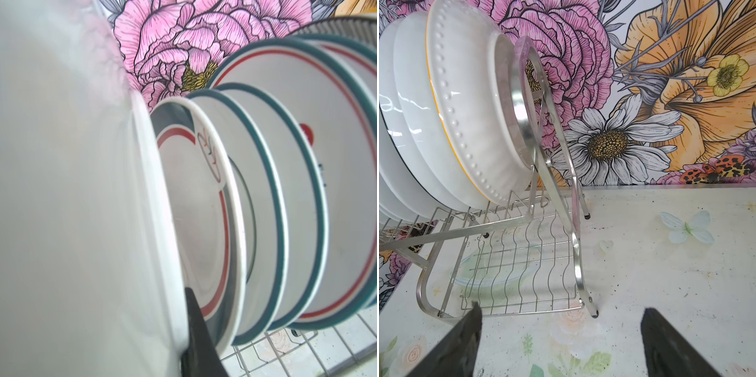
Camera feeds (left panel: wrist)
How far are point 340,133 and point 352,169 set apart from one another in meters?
0.019

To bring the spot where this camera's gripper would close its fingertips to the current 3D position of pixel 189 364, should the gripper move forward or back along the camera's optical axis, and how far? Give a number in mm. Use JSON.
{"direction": "back", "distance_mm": 34}

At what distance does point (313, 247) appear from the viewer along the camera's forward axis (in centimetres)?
11.2

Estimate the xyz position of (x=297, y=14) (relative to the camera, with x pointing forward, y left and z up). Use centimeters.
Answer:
(34.8, -17.3, 26.2)

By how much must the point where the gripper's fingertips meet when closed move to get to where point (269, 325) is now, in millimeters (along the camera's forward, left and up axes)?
(35, -55, -26)

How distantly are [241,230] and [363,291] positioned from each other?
0.071m

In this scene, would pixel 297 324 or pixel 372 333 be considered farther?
pixel 372 333

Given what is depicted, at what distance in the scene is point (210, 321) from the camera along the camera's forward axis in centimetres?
12.1

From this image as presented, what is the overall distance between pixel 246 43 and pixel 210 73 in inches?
2.78

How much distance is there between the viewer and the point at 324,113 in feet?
0.404

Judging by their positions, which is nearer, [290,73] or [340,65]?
[340,65]

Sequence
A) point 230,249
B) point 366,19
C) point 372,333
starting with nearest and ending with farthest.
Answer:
point 230,249 < point 366,19 < point 372,333

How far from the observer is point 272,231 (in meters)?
0.112

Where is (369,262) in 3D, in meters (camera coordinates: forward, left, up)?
(0.111, -0.087, -0.033)

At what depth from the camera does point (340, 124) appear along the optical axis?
118 millimetres

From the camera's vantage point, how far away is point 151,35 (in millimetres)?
329

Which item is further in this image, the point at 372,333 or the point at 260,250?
the point at 372,333

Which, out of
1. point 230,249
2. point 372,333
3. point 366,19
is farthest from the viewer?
point 372,333

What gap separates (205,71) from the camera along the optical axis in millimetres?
386

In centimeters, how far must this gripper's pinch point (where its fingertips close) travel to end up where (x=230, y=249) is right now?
3.7

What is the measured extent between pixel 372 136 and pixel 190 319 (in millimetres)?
112

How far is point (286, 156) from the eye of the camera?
0.119 meters

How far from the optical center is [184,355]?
64 mm

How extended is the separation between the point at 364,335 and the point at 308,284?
0.497 m

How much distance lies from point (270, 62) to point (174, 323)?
0.495 ft

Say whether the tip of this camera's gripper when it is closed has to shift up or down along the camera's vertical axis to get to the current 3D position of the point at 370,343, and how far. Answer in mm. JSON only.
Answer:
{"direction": "down", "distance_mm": 230}

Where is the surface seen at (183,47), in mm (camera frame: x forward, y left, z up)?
(350, 9, 221)
